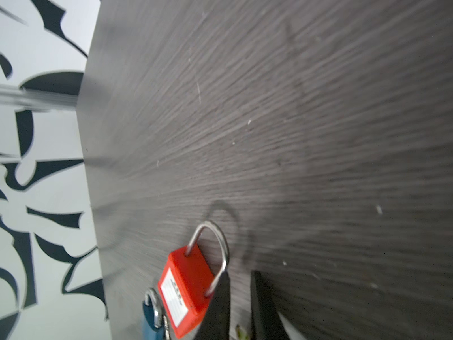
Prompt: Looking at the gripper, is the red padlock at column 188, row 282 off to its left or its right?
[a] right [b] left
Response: b

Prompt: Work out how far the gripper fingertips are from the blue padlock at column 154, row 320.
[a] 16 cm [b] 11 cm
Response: a

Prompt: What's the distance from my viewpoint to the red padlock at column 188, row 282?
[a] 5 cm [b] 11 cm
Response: b

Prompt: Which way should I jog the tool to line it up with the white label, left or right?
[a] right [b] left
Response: b

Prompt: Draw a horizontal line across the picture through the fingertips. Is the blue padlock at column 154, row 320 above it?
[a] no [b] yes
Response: a

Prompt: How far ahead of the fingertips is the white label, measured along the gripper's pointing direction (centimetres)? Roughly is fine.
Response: 1 cm

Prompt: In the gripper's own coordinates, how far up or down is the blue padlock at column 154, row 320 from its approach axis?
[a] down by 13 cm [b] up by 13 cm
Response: a

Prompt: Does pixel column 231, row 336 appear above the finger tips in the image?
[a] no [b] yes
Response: a

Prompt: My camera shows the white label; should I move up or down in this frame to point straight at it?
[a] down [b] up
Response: a

